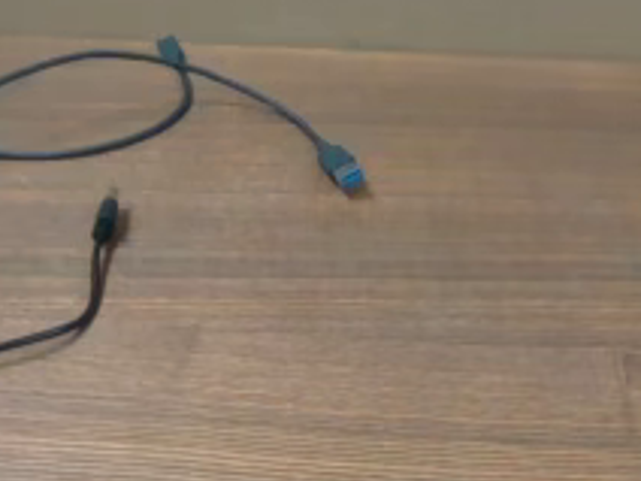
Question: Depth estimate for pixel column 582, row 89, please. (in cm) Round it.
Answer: 57 centimetres

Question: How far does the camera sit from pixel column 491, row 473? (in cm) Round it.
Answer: 33 centimetres

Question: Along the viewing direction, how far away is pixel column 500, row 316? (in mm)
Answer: 396 millimetres

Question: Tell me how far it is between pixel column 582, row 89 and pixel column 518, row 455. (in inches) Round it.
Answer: 12 inches

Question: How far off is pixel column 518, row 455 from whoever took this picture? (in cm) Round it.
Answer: 33 centimetres

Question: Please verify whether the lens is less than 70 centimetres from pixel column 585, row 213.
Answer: yes

